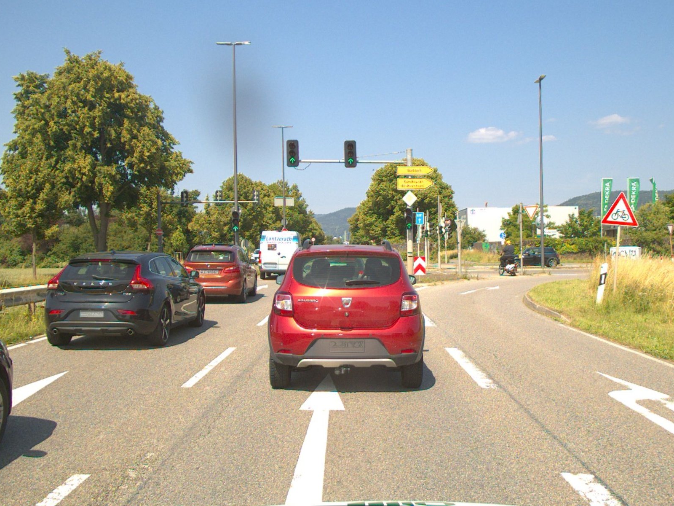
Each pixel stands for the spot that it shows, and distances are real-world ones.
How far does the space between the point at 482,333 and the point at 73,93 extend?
48.2m

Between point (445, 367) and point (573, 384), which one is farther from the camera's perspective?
point (445, 367)

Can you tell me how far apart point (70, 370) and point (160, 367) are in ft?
3.54

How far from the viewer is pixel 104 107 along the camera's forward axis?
53.1 metres

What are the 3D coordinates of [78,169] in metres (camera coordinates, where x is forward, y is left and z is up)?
(51.90, 19.37, 6.00)

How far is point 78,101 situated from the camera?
5319 centimetres

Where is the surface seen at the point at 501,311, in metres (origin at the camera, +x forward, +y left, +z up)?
(16.58, -4.04, -1.37)

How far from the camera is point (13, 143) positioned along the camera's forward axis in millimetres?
53440

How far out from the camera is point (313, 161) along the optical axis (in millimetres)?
37360

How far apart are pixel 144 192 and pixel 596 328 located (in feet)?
211

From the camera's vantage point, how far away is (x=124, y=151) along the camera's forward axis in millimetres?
57006

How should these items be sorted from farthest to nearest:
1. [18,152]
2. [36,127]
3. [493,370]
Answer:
[18,152]
[36,127]
[493,370]

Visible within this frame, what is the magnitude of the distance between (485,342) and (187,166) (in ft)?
162

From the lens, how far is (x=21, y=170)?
46065 mm

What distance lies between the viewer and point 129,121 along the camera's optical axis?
5464 cm

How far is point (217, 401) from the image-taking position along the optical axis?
7.03 meters

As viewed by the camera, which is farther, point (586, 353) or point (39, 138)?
point (39, 138)

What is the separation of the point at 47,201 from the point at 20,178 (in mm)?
2203

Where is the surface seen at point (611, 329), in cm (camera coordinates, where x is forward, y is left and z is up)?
(1229, -505, -134)

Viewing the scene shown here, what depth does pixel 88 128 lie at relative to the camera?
5233 centimetres

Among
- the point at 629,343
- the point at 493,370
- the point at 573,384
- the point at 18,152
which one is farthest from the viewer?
the point at 18,152

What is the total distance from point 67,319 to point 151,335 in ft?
3.97

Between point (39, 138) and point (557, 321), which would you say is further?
point (39, 138)
